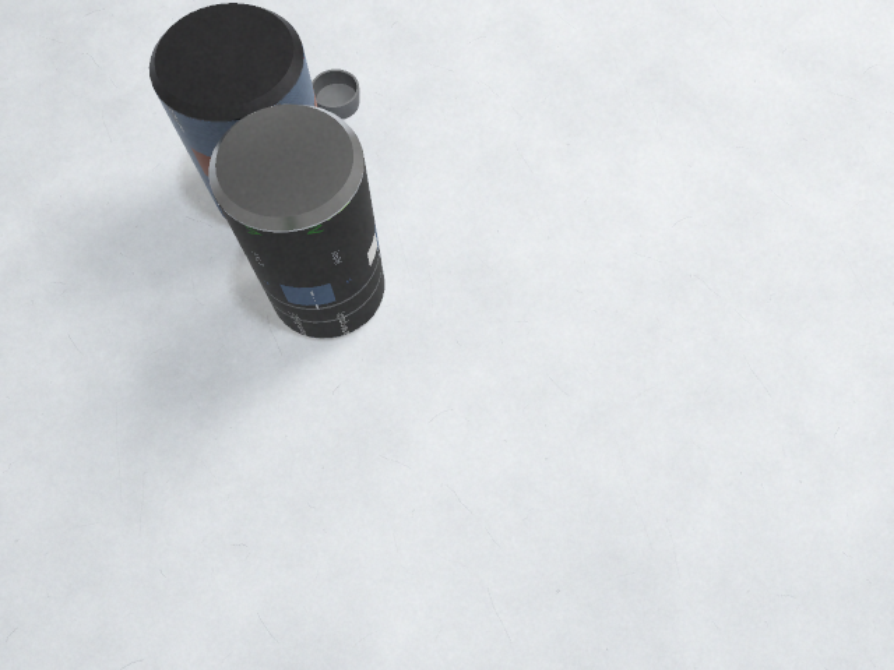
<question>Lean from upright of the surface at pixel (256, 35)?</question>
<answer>90 degrees.</answer>
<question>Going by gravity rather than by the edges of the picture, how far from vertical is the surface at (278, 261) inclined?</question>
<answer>0 degrees.</answer>
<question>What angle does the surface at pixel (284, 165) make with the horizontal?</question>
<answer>0 degrees.</answer>
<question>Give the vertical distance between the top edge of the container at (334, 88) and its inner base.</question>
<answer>1.0 cm.</answer>
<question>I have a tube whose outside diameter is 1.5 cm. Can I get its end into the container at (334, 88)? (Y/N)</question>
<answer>Y.</answer>
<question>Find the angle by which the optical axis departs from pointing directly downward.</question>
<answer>23 degrees.</answer>
